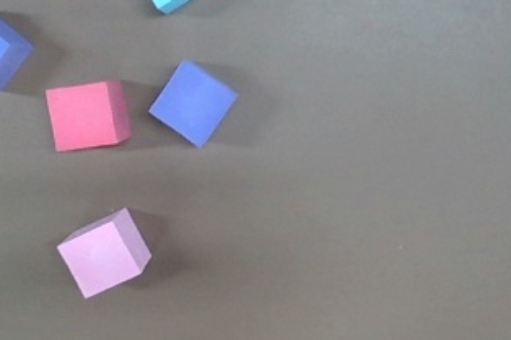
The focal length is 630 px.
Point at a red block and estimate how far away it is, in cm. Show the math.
Location: (87, 114)
Edges: (84, 86), (93, 147)
Apparent size = sqrt((93 - 84)^2 + (147 - 86)^2) = 62 px
Real size: about 5.8 cm
Depth = focal length * real size / apparent size = 630 * 5.8 / 62 = 58.9 cm
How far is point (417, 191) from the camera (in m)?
0.65
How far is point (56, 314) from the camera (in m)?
0.69
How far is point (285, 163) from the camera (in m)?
0.65
